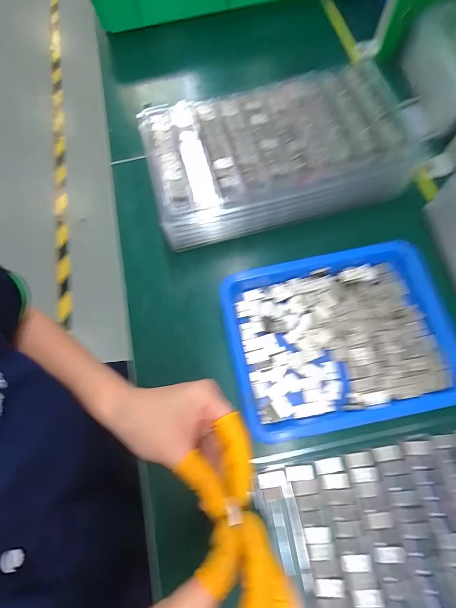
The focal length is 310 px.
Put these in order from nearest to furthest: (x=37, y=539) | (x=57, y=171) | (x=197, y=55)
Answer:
(x=37, y=539), (x=197, y=55), (x=57, y=171)

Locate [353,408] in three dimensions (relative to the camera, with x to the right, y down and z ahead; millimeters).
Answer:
(121, 100, 298)

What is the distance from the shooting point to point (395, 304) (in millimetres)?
330

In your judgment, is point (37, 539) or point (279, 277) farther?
point (279, 277)

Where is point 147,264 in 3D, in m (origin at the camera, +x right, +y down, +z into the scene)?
(-0.098, -0.048, 0.379)

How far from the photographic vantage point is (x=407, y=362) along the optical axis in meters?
0.312

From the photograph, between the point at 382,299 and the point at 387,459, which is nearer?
the point at 387,459

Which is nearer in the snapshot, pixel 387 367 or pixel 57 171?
pixel 387 367

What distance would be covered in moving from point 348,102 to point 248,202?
172 mm

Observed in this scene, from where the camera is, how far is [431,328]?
12.70 inches

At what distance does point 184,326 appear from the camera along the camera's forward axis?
353mm

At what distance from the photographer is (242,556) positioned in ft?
0.618

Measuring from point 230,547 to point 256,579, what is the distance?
2.1 cm

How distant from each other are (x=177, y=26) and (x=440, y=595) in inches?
32.07

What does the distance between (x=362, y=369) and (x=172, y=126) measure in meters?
0.342

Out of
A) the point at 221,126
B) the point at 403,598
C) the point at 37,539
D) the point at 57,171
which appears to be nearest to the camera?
the point at 37,539

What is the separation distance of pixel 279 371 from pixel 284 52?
1.765 ft

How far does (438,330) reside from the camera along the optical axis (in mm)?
322

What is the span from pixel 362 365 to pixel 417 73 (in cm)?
51.3

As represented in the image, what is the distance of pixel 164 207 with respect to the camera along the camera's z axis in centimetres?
33.0

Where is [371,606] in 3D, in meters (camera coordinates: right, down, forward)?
(0.117, 0.247, 0.254)

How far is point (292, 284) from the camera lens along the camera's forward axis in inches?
13.73

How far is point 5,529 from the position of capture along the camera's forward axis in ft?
0.546
